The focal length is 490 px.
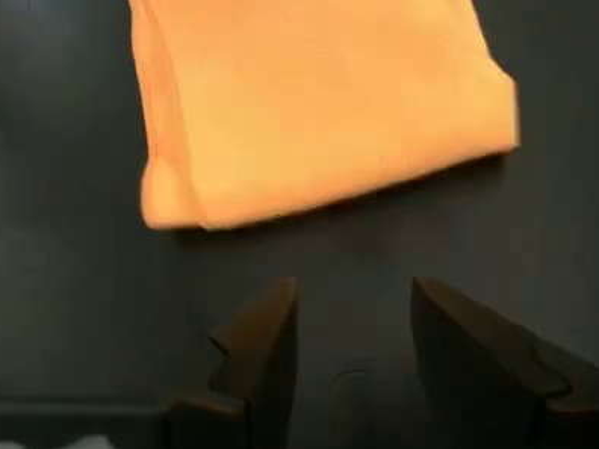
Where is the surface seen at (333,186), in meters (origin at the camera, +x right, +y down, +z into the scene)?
(0.014, -0.016, 0.207)

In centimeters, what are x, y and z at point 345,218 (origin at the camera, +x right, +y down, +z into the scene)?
(2.0, -0.3, 21.4)

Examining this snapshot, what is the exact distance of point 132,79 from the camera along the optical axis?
0.264 m

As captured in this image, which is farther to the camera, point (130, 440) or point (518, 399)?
point (518, 399)

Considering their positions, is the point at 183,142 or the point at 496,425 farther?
the point at 183,142

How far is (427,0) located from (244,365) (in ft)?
0.696

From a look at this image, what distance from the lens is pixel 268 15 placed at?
0.782 feet

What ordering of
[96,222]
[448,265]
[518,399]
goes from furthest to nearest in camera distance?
[96,222] > [448,265] > [518,399]

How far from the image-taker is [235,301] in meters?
0.210

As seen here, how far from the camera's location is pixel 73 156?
25.3 cm

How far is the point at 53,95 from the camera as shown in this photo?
271 millimetres

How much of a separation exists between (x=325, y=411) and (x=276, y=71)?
15.0 centimetres

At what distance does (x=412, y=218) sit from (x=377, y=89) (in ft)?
0.192

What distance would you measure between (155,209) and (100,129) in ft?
0.234

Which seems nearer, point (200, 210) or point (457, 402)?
point (457, 402)

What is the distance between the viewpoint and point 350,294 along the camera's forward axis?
7.99 inches

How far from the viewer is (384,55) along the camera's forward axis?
0.219 meters

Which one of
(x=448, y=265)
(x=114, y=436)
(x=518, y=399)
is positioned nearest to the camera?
(x=114, y=436)

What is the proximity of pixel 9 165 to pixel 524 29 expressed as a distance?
0.271m

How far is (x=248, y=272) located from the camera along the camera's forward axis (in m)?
0.214

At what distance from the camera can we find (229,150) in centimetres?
21.7

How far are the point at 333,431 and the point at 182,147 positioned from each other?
0.446ft

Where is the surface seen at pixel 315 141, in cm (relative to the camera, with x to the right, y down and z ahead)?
(0.7, -3.6, 21.0)
